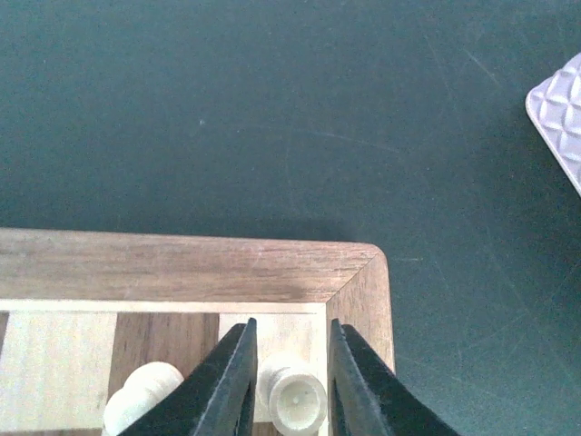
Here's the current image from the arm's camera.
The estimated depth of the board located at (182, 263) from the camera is 11.0 centimetres.
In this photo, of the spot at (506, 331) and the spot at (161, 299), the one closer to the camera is the spot at (161, 299).
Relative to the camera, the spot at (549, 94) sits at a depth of 16.4 centimetres.
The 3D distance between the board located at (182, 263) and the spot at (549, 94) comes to 17.8 centimetres.
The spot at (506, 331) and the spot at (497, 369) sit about 1.6 centimetres from each other.
